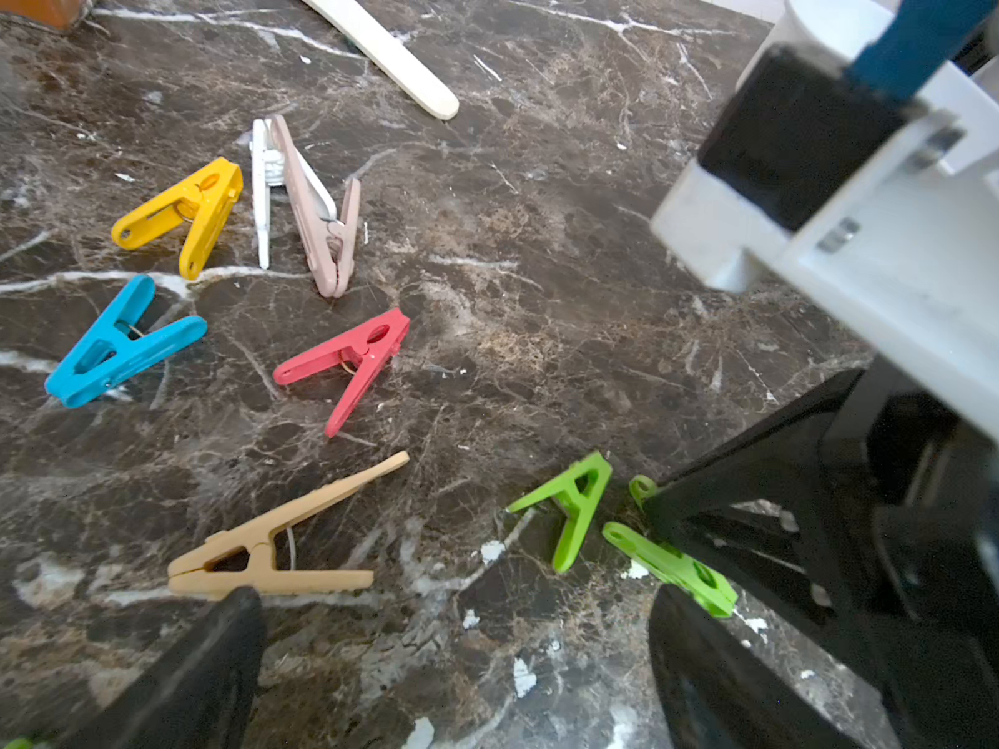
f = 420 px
[request] Reading this image like a line of English text, which would you reach first, the green clothespin seen at [660, 557] or the white clothespin seen at [265, 154]?
[reply] the white clothespin
[request] Sweeping upward from the bottom border of the picture, would the green clothespin seen at [660, 557] be reached after the yellow clothespin seen at [198, 201]?
[reply] no
[request] If a divider is placed between the green clothespin seen at [660, 557] and the yellow clothespin seen at [198, 201], on which side of it in the image does the yellow clothespin seen at [198, 201] end up, left or right?
[reply] left
